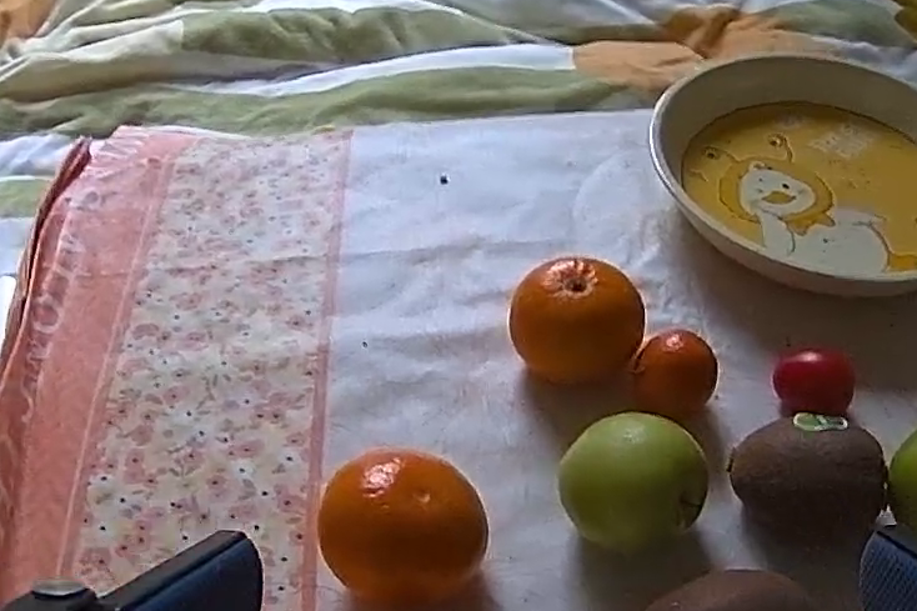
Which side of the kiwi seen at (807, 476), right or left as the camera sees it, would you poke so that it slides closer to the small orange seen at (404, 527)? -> right
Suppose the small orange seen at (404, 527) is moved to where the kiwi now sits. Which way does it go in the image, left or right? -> right
